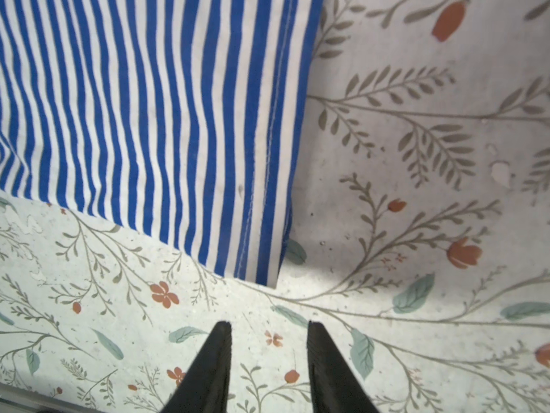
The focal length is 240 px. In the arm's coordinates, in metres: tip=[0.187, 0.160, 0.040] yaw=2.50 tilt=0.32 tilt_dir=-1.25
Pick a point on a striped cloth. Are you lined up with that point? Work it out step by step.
Striped cloth: pixel (116, 102)
Spot straight below the gripper: (286, 286)
Gap right in the picture: about -0.085 m
Gap up in the picture: about 0.084 m
Picture right, in the arm's axes = (cos(yaw), sin(yaw)) = (cos(2.50), sin(2.50)) = (-0.801, 0.598)
Picture up, in the arm's axes = (-sin(yaw), cos(yaw)) = (-0.598, -0.801)
Move = gap right * picture right + gap up * picture up = -0.085 * (-0.801, 0.598) + 0.084 * (-0.598, -0.801) = (0.018, -0.118) m
Goal = tip + move = (0.187, 0.160) + (0.018, -0.118) = (0.205, 0.042) m
Distance to move = sqrt(0.018^2 + (-0.118)^2) = 0.119 m
Lined up (within 0.02 m)? 0.119 >= 0.02, so no
